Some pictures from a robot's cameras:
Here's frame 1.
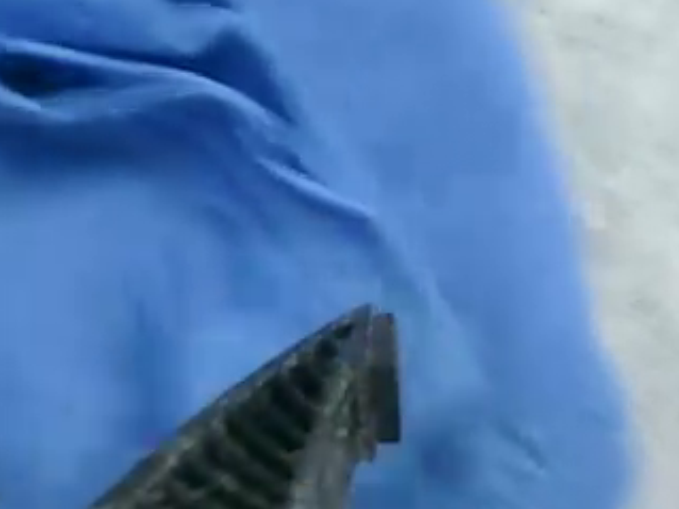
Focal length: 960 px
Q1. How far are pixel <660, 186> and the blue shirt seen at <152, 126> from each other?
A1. Roughly 5.0 inches.

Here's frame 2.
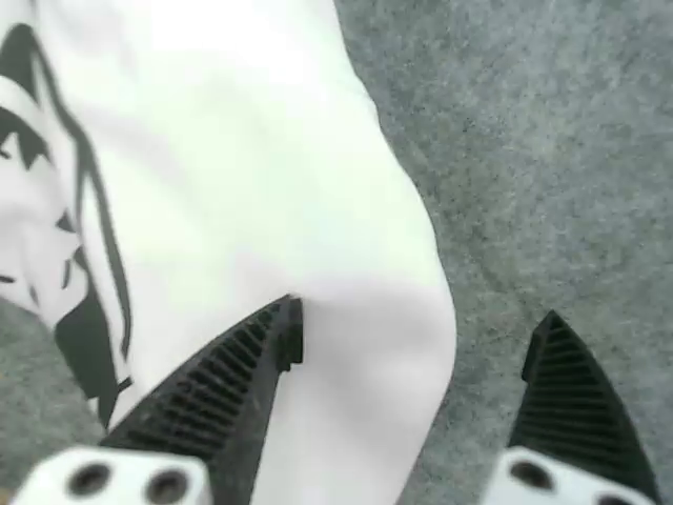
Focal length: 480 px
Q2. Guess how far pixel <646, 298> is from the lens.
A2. Roughly 6.3 inches.

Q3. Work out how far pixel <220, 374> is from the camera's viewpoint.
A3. Roughly 4.0 inches.

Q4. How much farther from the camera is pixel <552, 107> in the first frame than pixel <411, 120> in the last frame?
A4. 2.4 inches.

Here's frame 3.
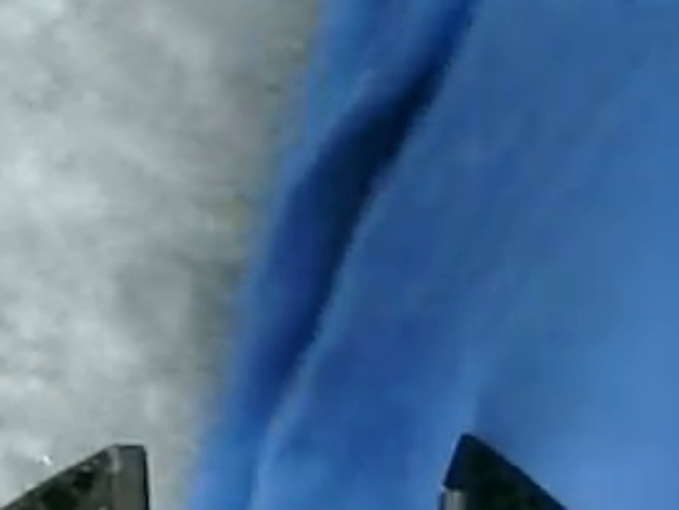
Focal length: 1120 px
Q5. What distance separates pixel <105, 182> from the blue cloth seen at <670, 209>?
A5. Roughly 2.2 inches.

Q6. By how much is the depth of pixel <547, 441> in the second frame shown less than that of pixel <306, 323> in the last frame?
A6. 1.4 inches.

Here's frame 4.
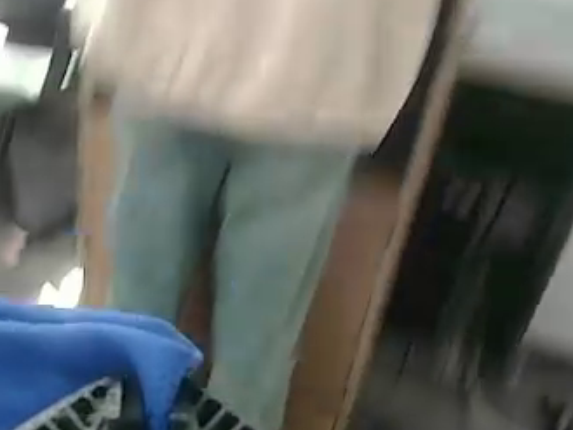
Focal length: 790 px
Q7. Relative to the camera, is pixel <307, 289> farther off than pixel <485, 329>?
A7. Nope.

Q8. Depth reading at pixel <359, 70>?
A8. Roughly 36.9 inches.

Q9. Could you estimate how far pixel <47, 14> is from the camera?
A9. Roughly 73.7 inches.

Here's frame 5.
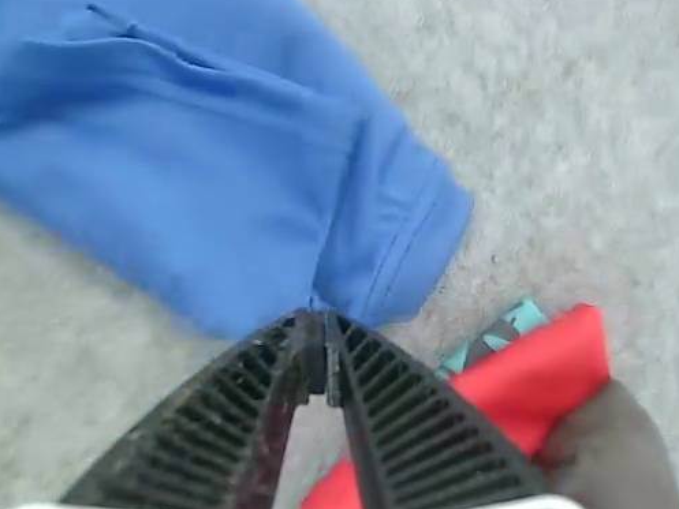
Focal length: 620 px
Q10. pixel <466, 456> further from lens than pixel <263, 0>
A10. Nope.

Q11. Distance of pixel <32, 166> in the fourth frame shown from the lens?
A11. Roughly 87.5 inches.

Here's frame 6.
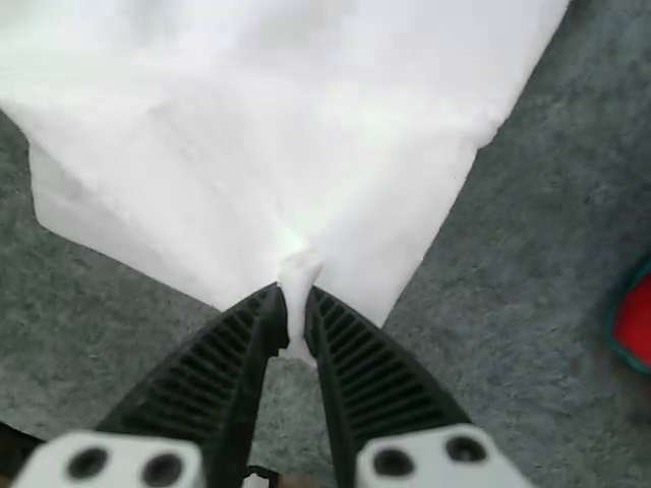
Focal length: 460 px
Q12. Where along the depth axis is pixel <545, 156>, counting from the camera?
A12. Roughly 6.2 inches.

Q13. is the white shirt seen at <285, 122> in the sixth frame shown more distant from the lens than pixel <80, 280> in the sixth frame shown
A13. Nope.

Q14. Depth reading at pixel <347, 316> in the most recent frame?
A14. Roughly 4.5 inches.

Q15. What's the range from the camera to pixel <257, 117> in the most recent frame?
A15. Roughly 6.0 inches.

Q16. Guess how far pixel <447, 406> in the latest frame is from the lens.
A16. Roughly 3.4 inches.

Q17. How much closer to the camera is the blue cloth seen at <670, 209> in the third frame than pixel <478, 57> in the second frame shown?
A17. 0.8 inches.

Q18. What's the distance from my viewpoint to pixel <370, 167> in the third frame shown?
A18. Roughly 4.1 inches.

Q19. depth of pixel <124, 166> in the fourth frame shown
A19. Roughly 41.1 inches.

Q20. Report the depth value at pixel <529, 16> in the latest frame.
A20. Roughly 5.4 inches.

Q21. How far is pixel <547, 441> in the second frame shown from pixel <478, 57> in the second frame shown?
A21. Roughly 4.1 inches.

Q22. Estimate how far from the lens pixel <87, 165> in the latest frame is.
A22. Roughly 6.3 inches.

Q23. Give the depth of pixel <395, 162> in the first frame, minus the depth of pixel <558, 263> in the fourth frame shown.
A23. -63.8 inches.

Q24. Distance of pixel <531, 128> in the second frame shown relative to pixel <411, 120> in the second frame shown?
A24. Roughly 1.4 inches.

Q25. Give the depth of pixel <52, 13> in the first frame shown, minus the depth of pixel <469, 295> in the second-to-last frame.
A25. -4.4 inches.

